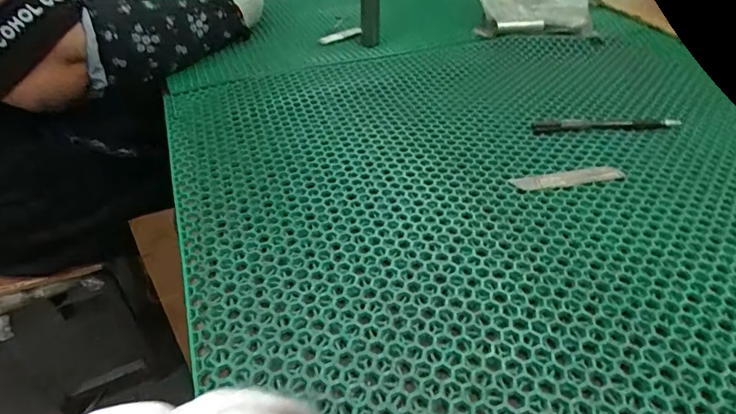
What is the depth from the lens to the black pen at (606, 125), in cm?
46.0
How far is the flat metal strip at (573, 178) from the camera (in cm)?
39.7
